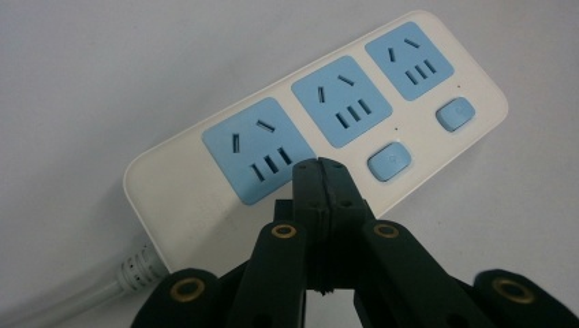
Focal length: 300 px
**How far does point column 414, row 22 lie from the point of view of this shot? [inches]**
5.8 inches, roughly.

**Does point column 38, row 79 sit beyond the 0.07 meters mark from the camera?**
Yep

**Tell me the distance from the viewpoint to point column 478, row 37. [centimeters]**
About 18.9 centimeters.

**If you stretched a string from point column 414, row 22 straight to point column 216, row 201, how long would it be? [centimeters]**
It's about 12.8 centimeters.

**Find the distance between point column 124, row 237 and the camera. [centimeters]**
I'd estimate 12.8 centimeters.

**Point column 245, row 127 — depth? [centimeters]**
Close to 11.9 centimeters.

